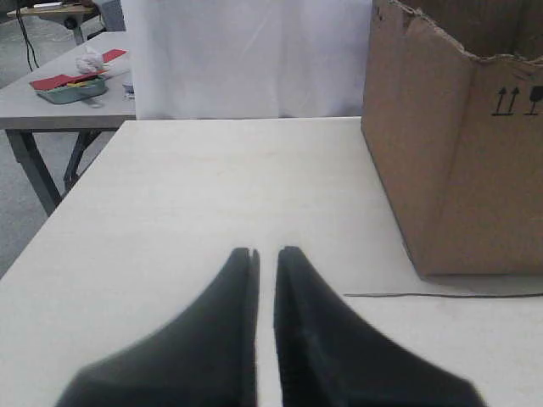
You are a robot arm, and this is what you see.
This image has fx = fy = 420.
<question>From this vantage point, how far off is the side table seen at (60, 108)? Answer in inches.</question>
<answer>34.0 inches.</answer>
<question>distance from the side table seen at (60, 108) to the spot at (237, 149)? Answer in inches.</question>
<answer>18.7 inches.</answer>
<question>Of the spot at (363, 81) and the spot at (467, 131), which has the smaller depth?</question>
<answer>The spot at (467, 131).</answer>
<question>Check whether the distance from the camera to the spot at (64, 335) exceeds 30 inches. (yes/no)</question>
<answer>No.</answer>
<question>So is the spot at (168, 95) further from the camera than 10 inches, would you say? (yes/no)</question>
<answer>Yes.</answer>
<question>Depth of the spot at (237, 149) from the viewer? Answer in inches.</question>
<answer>23.5 inches.</answer>
